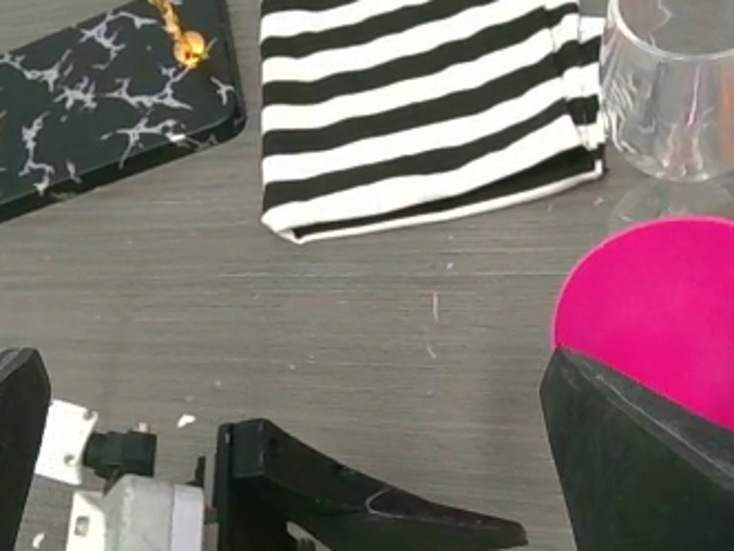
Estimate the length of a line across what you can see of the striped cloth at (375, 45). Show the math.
True size ≈ 19.8 cm
Opposite edges: (261, 64), (578, 12)
Size in the image = sqrt((578 - 261)^2 + (64 - 12)^2) = 321 px
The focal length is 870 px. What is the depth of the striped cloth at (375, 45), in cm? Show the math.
Distance from the camera = focal length * true size / size in the image = 870 * 19.8 / 321 = 53.7 cm
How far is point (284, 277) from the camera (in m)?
0.509
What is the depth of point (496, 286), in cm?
46.5
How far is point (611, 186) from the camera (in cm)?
46.8
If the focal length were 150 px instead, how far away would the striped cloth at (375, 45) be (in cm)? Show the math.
Distance from the camera = focal length * true size / size in the image = 150 * 19.8 / 321 = 9.3 cm
